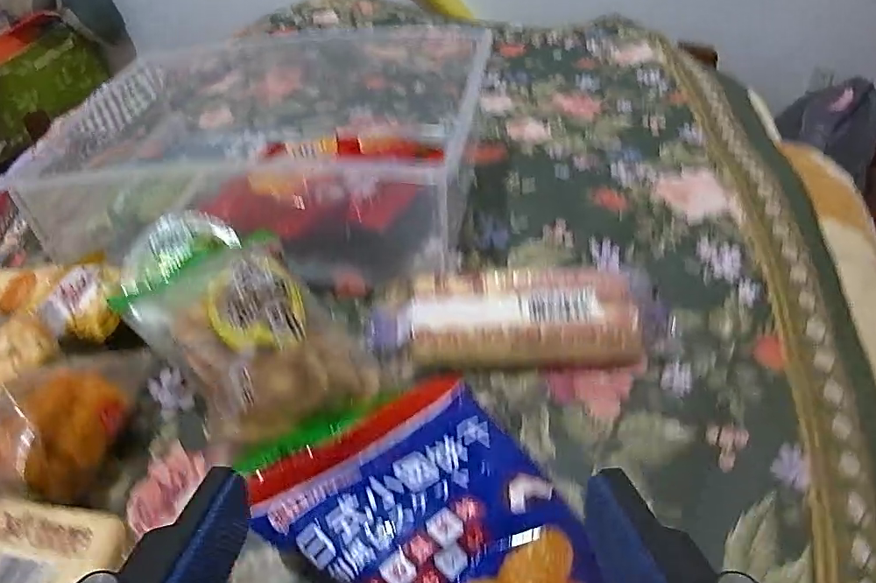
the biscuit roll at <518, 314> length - 11.4 cm.
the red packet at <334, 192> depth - 20.9 cm.
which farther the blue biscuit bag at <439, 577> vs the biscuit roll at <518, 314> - The biscuit roll.
